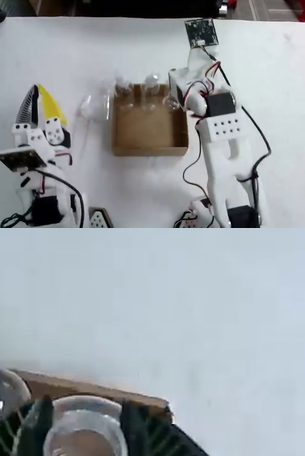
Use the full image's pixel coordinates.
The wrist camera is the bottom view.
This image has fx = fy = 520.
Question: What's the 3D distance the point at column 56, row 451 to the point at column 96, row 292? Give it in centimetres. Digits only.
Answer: 20.3

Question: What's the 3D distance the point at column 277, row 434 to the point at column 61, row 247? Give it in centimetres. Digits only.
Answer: 17.7

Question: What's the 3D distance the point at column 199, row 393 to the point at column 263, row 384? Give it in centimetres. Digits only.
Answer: 3.7

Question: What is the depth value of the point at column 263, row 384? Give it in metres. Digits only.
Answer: 0.307

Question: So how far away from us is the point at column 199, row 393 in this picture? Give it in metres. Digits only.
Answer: 0.303

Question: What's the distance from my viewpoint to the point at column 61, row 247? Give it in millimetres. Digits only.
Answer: 338

